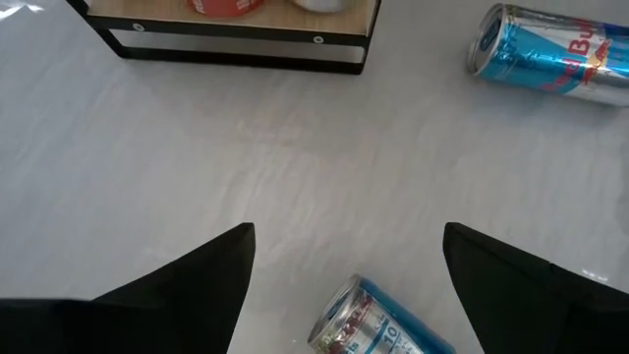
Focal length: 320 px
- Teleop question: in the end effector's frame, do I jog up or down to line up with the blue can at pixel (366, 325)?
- down
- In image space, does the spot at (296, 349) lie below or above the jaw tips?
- below
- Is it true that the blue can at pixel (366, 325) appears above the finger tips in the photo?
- no
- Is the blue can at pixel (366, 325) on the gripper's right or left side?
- right
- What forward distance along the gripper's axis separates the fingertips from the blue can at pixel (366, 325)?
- 1.4 in
